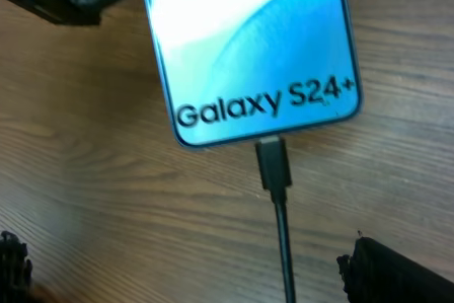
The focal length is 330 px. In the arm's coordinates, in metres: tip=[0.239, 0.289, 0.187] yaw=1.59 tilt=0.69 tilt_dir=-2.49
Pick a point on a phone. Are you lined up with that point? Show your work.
Phone: pixel (249, 12)
Going straight down, the gripper lands at: (299, 199)
Offset right in the picture ≈ 0.010 m (measured parallel to the ground, though from here the point appears left of the landing spot)
Offset up in the picture ≈ 0.084 m
Picture right, in the arm's axes = (cos(yaw), sin(yaw)) = (cos(1.59), sin(1.59)) = (-0.019, 1.000)
Picture up, in the arm's axes = (-sin(yaw), cos(yaw)) = (-1.000, -0.019)
Move = offset right × picture right + offset up × picture up = 0.010 × (-0.019, 1.000) + 0.084 × (-1.000, -0.019) = (-0.084, 0.008) m
Target = tip + move = (0.239, 0.289) + (-0.084, 0.008) = (0.155, 0.297) m
Distance to move = √((-0.084)² + 0.008²) = 0.084 m
Lined up (within 0.02 m)? 0.084 ≥ 0.02, so no
